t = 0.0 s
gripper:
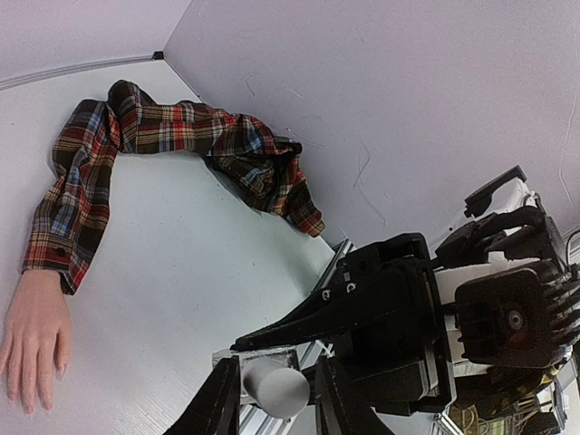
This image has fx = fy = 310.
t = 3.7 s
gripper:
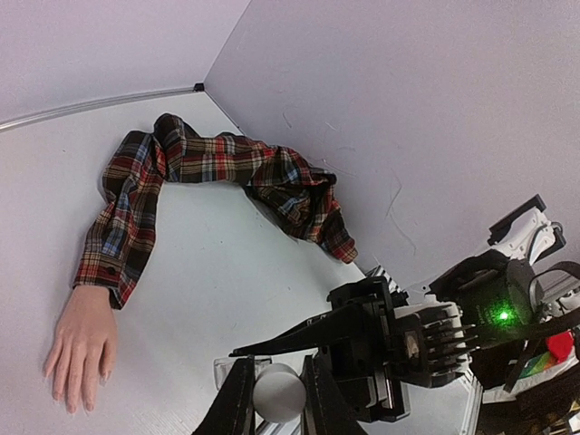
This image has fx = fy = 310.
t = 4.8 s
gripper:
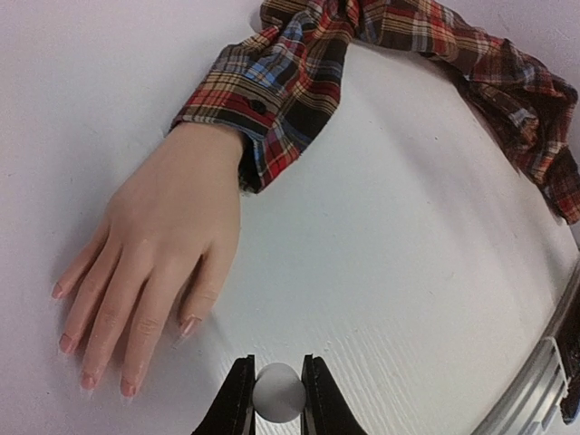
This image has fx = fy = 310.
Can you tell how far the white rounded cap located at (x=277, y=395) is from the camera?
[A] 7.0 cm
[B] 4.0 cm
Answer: [A]
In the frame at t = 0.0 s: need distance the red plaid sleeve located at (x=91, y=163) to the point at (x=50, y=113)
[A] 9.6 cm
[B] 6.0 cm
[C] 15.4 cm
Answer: [C]
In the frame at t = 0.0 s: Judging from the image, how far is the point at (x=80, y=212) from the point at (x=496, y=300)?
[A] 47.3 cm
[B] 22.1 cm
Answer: [A]
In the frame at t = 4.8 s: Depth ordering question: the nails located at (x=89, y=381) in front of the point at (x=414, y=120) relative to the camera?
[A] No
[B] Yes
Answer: [B]
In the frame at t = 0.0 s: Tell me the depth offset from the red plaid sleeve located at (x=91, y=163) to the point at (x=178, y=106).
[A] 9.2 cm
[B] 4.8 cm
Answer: [A]
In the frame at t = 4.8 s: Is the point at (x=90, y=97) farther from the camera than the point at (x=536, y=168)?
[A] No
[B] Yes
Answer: [A]
